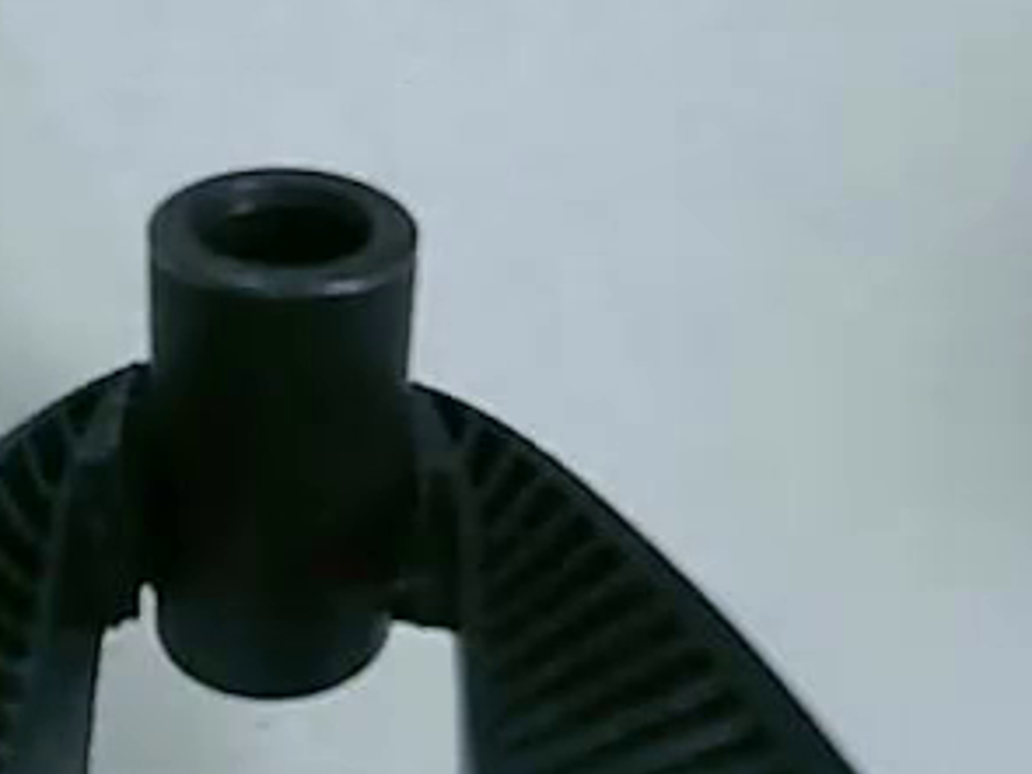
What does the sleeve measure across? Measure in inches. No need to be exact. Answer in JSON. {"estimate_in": 1}
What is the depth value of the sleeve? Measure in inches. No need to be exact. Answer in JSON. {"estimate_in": 4}
